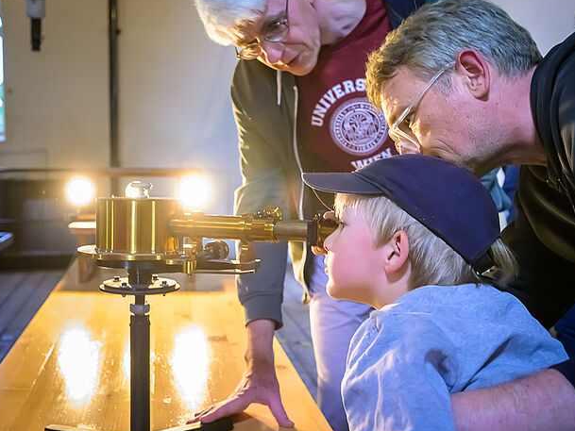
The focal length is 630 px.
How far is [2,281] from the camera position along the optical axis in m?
5.51

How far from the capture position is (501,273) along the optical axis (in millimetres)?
920

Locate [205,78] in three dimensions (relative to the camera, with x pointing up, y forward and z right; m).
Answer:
(1.39, 6.39, -0.84)

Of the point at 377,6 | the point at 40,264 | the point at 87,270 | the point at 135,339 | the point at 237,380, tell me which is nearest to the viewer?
the point at 135,339

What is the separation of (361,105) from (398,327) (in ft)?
2.85

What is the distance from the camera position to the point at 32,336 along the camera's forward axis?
4.61 feet

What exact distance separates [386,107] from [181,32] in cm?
578

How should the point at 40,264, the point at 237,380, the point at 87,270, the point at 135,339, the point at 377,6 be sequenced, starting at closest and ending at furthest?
the point at 135,339
the point at 237,380
the point at 377,6
the point at 87,270
the point at 40,264

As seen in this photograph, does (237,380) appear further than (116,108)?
No

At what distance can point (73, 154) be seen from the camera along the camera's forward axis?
6.59 metres

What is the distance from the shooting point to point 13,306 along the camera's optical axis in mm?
4484

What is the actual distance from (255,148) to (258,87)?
148 millimetres

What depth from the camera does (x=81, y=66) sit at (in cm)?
645

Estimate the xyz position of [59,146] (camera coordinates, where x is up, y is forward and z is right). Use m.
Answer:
(0.72, 6.55, -2.39)

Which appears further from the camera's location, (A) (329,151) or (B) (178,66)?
(B) (178,66)

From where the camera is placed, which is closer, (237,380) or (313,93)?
(237,380)

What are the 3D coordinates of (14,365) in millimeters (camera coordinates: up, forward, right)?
(-280, 1168, -509)

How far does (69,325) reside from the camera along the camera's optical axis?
60.1 inches

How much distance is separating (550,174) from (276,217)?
0.39 metres

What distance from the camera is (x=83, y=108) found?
6517mm

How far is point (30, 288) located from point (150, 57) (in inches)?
104

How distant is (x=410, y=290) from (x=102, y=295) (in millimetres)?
1346

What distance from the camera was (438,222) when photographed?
2.39ft
